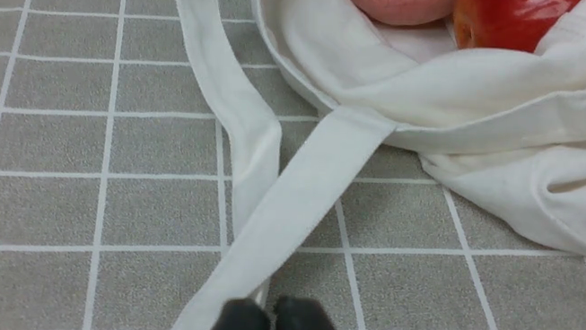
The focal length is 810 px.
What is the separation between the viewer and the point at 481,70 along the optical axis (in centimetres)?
31.0

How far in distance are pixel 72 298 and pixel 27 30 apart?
0.541 feet

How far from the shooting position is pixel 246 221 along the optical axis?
31.1cm

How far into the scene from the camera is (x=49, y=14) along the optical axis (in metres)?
0.401

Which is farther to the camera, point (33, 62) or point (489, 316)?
point (33, 62)

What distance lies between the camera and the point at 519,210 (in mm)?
314

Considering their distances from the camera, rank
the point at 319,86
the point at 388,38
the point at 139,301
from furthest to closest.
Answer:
the point at 388,38 → the point at 319,86 → the point at 139,301

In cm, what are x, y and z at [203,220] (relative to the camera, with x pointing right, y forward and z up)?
(-3.5, 31.3, -2.1)

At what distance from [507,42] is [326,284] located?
0.131m

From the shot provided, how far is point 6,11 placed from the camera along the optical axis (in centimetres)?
39.7

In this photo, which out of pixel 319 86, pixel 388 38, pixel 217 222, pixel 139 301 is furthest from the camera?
pixel 388 38

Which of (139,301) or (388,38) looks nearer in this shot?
(139,301)

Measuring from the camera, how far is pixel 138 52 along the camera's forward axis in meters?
0.388

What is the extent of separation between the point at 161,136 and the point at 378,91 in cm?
9.4

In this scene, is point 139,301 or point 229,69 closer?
point 139,301

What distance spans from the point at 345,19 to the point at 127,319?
18.5 cm

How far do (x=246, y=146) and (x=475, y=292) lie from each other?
10.5cm

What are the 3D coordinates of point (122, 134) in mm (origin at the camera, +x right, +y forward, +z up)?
(-73, 343, 13)

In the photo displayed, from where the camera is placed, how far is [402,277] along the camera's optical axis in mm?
306

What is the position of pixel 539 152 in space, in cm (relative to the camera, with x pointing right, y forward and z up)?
(9.4, 31.6, 0.5)

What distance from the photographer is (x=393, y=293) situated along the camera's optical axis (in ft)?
0.983

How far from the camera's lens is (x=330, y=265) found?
30.5 cm

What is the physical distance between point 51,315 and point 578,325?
187mm
